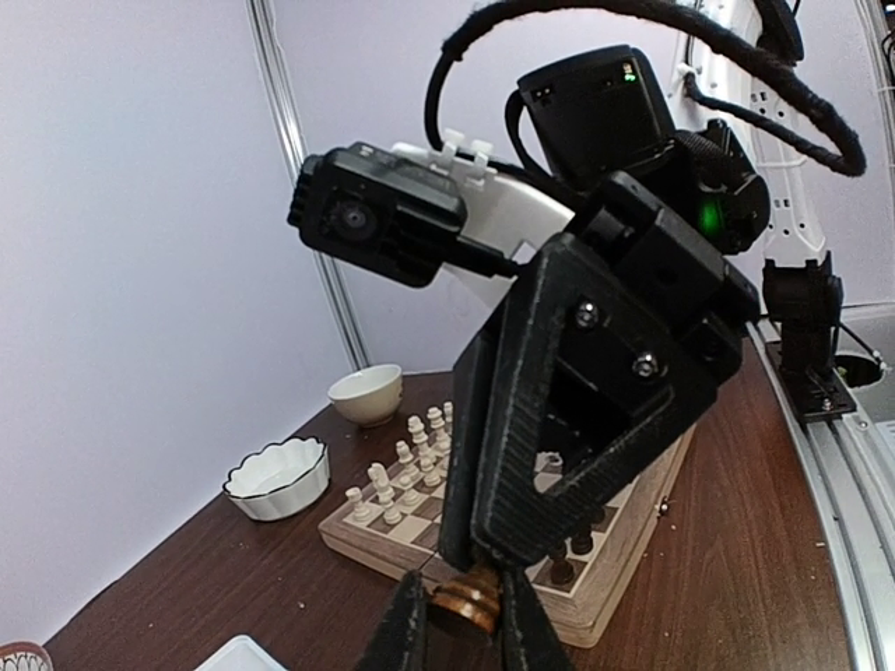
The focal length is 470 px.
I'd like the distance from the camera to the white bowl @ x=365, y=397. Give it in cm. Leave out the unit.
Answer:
63.9
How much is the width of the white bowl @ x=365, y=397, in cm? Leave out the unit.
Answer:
9.9
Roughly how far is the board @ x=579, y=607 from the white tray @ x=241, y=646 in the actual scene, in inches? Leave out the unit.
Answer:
9.5
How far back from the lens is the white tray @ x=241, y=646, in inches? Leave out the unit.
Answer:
10.6
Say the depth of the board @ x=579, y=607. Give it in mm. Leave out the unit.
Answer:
263
